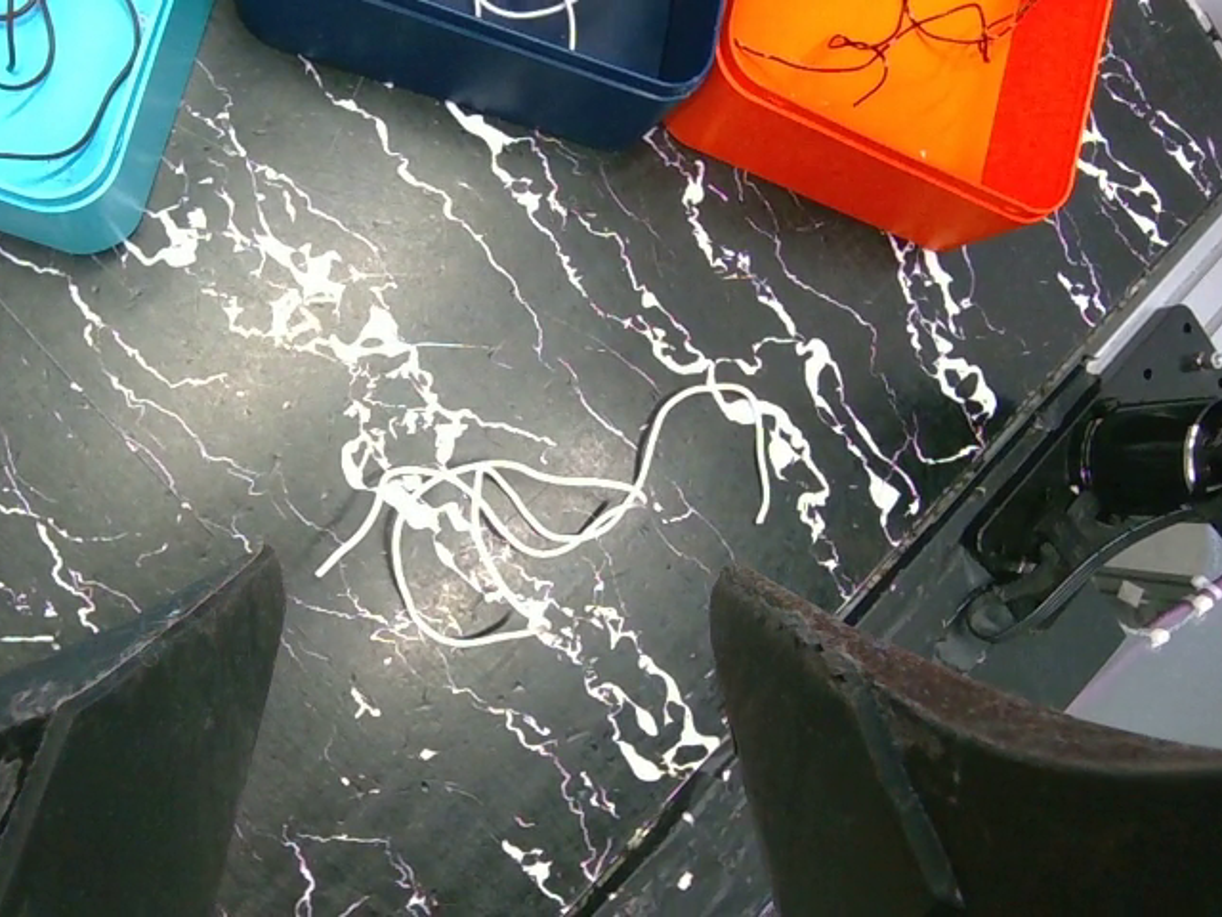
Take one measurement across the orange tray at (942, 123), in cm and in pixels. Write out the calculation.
Real size ≈ 19.0 cm
Edge pixels: (669, 125), (1083, 125)
Apparent size = 1083 - 669 = 414 px
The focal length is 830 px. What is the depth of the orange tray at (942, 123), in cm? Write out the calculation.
Depth = focal length · real size / apparent size = 830 · 19.0 / 414 = 38.1 cm
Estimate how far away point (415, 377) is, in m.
0.343
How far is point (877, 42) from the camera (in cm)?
40.5
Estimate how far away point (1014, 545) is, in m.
0.421
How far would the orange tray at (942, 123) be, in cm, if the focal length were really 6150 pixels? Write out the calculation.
Depth = focal length · real size / apparent size = 6150 · 19.0 / 414 = 282.2 cm
